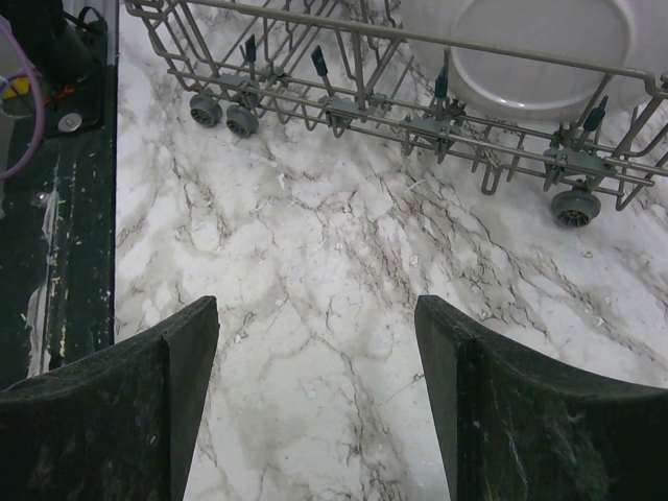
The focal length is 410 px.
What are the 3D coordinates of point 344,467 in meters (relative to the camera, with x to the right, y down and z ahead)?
(0.007, 0.156, 0.297)

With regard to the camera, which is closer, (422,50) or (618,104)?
(618,104)

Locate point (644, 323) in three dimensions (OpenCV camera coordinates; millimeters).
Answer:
(239, 55, 315)

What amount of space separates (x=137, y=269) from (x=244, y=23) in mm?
352

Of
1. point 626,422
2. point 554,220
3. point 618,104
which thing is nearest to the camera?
point 626,422

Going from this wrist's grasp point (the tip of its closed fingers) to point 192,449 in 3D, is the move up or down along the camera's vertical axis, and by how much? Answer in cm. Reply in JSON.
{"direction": "down", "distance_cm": 4.0}

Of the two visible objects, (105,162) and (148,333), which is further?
(105,162)

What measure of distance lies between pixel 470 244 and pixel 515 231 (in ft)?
0.137

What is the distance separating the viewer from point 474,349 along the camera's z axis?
9.4 centimetres

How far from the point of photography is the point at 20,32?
0.427 m

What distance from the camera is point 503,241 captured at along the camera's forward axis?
357 mm

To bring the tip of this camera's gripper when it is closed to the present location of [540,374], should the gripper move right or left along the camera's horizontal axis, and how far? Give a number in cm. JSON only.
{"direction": "right", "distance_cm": 4.5}

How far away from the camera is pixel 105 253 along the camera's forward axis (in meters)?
0.402

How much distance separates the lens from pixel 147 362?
0.091 meters

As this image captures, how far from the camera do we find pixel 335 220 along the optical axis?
38.7 cm

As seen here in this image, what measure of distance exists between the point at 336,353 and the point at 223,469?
120mm

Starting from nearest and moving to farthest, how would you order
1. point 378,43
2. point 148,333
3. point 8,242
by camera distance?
point 148,333
point 8,242
point 378,43

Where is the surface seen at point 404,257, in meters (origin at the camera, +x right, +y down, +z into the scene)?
(0.060, 0.004, 0.362)

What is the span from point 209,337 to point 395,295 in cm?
23.0

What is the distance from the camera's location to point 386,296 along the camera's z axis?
349mm

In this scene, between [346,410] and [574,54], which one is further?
[346,410]

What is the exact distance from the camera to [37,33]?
0.434m

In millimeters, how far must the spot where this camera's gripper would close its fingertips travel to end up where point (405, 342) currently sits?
199

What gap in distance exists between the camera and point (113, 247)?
405 millimetres

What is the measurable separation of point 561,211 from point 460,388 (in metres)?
0.293

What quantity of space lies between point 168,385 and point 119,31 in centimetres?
62.0

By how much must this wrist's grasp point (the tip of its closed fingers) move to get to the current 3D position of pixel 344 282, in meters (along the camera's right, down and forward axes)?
(0.015, 0.008, 0.210)
